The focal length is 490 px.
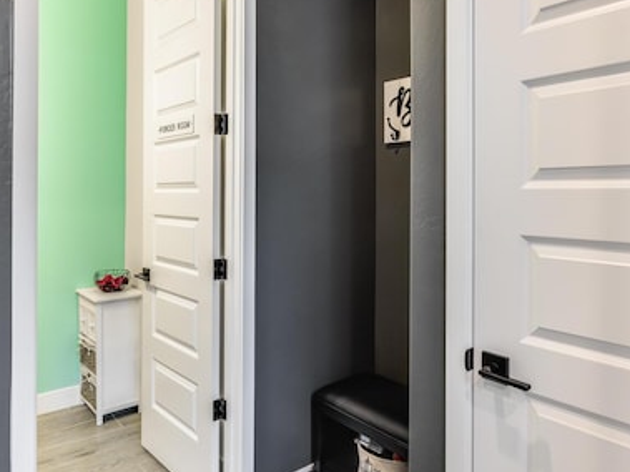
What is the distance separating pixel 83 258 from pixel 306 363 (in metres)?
1.80

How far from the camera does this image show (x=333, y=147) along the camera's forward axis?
2.34m

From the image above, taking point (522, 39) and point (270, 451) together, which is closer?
point (522, 39)

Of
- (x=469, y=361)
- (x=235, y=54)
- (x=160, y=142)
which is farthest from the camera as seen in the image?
(x=160, y=142)

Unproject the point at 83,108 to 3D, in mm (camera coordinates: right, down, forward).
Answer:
(-1508, -836, 3146)

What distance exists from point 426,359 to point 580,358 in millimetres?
431

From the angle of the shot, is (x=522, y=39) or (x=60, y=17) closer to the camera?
(x=522, y=39)

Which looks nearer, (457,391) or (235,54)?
(457,391)

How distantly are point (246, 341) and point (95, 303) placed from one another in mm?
1306

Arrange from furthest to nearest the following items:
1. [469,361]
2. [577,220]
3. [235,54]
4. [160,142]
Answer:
[160,142] > [235,54] > [469,361] > [577,220]

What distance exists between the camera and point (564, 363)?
3.60ft

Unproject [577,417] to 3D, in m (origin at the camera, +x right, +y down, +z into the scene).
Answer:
(0.57, 0.39, 1.10)

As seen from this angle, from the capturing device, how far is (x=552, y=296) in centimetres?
111

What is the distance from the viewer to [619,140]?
0.99 metres

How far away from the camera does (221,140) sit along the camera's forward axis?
209 cm

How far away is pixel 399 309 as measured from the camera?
8.12ft

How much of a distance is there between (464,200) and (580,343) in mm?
410

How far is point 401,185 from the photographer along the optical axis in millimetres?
2429

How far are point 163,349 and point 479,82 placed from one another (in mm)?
1960

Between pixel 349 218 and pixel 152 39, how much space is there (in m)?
1.40

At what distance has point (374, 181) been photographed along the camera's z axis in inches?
100

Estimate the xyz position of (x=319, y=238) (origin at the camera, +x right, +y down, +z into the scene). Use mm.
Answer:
(23, 5, 2336)

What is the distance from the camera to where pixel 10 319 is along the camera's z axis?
1443 millimetres
